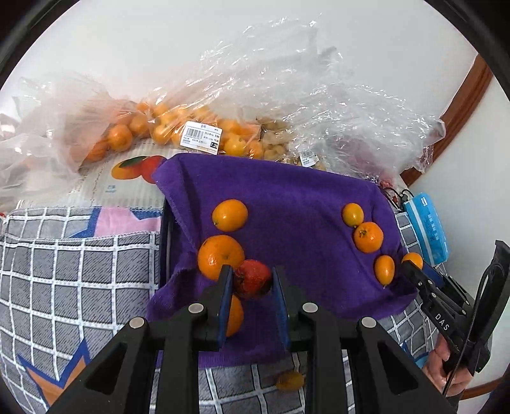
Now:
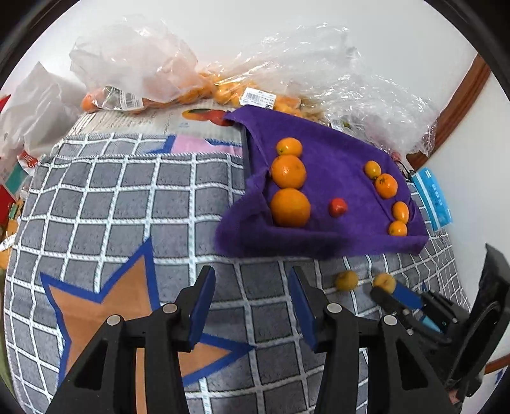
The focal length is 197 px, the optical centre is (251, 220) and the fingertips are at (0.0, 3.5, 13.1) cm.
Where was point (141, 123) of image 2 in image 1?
[72, 189]
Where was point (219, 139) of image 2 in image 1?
[147, 206]
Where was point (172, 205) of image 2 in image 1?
[97, 307]
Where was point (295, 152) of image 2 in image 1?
[235, 221]
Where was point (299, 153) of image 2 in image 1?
[242, 220]
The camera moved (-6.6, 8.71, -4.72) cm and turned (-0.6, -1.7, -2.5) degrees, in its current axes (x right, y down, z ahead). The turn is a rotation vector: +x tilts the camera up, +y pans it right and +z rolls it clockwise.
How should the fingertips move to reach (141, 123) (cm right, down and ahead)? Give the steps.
Same point in image 1: (72, 189)
Lens distortion: too large to triangulate
Depth ≈ 22.4 cm
Right of the camera ≈ -15.9 cm
Down from the camera ≈ -14.0 cm
From the fingertips = (right, down, depth) − fingertips = (-15.9, -14.0, 22.4) − (0.0, 3.5, 13.1) = (-15.9, -17.5, 9.3) cm
Would closing now pinch that exact spot? no
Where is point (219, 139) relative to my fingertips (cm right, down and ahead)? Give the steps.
Same point in image 1: (147, 206)
Lens distortion: too large to triangulate
Depth ≈ 24.6 cm
Right of the camera ≈ -4.3 cm
Down from the camera ≈ -11.0 cm
From the fingertips = (right, down, depth) − fingertips = (-4.3, -11.0, 24.6) − (0.0, 3.5, 13.1) = (-4.3, -14.5, 11.5) cm
Would closing now pinch that exact spot? no
